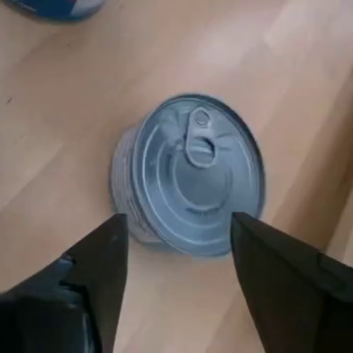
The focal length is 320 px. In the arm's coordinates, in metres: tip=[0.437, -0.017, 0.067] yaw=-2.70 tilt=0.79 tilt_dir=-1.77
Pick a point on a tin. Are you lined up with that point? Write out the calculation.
Tin: pixel (194, 167)
Going straight down, the gripper lands at: (96, 239)
Gap right in the image ≈ 0.038 m
Gap up in the image ≈ 0.036 m
Image right, in the arm's axes = (cos(yaw), sin(yaw)) = (cos(-2.70), sin(-2.70)) = (-0.904, -0.427)
Image up, in the arm's axes = (-sin(yaw), cos(yaw)) = (0.427, -0.904)
Move = gap right * image right + gap up * image up = 0.038 * (-0.904, -0.427) + 0.036 * (0.427, -0.904) = (-0.019, -0.049) m
Target = tip + move = (0.437, -0.017) + (-0.019, -0.049) = (0.418, -0.066) m
Distance to move = sqrt((-0.019)^2 + (-0.049)^2) = 0.053 m
Lined up (within 0.02 m)? 0.053 >= 0.02, so no
